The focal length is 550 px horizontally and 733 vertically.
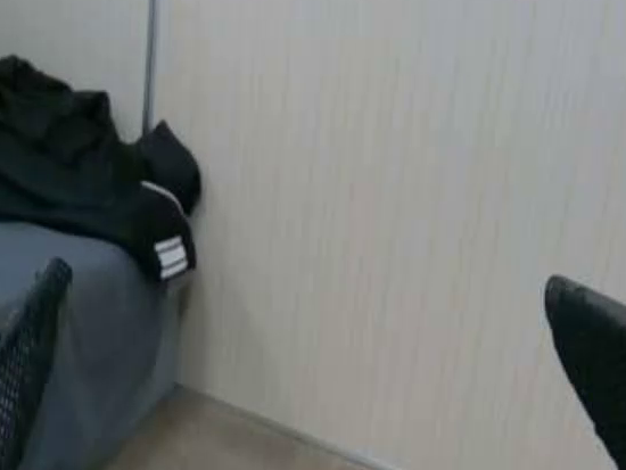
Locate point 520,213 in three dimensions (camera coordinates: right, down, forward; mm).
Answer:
(321, -23, 899)

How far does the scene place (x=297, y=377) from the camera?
104.9 cm

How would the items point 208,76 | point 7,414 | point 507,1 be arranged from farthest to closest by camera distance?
point 208,76 > point 507,1 > point 7,414

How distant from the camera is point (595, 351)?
0.11 meters

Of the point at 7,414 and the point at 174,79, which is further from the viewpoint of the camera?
the point at 174,79

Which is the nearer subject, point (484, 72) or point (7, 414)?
point (7, 414)

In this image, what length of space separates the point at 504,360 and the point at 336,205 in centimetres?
33.9

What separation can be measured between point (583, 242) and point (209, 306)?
65.6cm

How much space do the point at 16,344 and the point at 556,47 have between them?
901 mm

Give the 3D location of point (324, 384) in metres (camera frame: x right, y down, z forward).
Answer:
(0.021, 0.210, 1.031)

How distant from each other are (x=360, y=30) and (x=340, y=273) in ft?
1.01

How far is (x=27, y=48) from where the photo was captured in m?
1.15

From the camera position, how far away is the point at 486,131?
90.5 cm

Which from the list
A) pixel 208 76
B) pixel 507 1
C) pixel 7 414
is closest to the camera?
pixel 7 414

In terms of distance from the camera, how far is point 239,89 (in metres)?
1.03

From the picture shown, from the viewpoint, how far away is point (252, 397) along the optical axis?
1.08 meters

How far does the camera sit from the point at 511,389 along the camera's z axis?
36.39 inches

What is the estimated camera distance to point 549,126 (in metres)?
0.88

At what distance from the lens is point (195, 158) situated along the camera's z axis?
42.21 inches

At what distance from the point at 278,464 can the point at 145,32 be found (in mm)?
658

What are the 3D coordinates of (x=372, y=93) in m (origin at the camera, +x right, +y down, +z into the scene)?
(0.097, -0.173, 0.956)

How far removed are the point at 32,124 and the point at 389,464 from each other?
787 mm
